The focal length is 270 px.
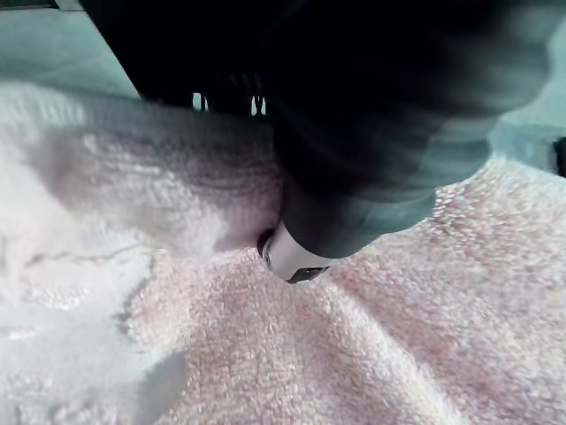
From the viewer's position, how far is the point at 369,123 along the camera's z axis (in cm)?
6.4

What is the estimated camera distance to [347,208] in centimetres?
8.3

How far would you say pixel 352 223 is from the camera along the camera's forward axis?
0.280ft

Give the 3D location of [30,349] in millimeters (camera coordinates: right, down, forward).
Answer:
(-152, 76, 153)

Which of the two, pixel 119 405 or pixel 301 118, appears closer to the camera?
pixel 301 118

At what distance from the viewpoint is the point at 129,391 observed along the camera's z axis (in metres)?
0.16

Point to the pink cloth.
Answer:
(397, 336)

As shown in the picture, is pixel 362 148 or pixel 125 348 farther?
pixel 125 348

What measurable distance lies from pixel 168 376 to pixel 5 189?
0.14m

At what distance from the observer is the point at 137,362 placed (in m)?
0.16

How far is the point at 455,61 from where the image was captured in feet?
0.15

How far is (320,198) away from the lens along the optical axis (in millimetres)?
83

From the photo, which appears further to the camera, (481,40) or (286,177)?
(286,177)

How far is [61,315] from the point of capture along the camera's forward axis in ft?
0.53

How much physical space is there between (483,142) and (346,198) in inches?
1.46

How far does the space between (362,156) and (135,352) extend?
0.18m

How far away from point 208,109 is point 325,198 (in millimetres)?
88

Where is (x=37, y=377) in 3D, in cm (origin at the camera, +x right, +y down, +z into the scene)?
(-14.4, 9.0, 14.9)
